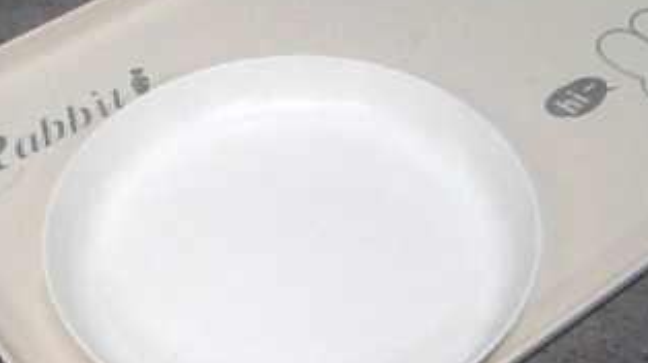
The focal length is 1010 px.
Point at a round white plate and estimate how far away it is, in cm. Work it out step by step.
Pixel: (292, 244)
Edge pixels: (44, 244), (539, 244)
Apparent size = 539 - 44 = 495 px
Physical size ≈ 18.2 cm
Depth = focal length · physical size / apparent size = 1010 · 18.2 / 495 = 37.1 cm
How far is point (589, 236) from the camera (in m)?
0.387
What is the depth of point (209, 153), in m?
0.422
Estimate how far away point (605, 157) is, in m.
0.410
